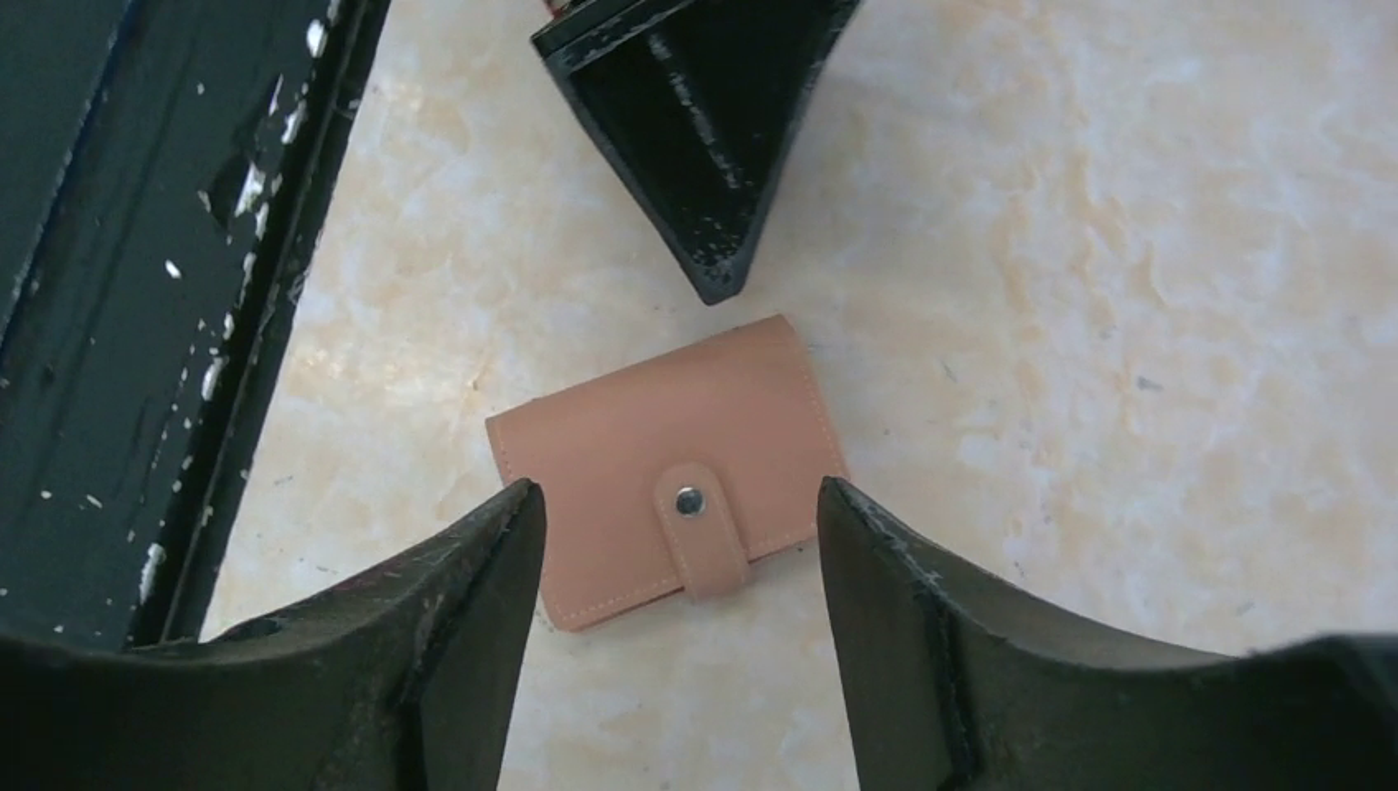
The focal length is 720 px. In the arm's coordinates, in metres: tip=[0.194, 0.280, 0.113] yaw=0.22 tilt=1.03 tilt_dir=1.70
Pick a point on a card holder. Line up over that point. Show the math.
Card holder: at (676, 454)
Spot straight below the gripper: (648, 502)
Error right in the picture ≈ 0.009 m
Error up in the picture ≈ 0.015 m
Picture right, in the arm's axes = (cos(yaw), sin(yaw)) = (cos(0.22), sin(0.22)) = (0.976, 0.218)
Picture up, in the arm's axes = (-sin(yaw), cos(yaw)) = (-0.218, 0.976)
Move = error right × picture right + error up × picture up = 0.009 × (0.976, 0.218) + 0.015 × (-0.218, 0.976) = (0.006, 0.017) m
New position = tip + move = (0.194, 0.280) + (0.006, 0.017) = (0.200, 0.297) m
Distance to move = √(0.006² + 0.017²) = 0.018 m
Lined up already (within 0.02 m)? 0.018 < 0.02, so yes
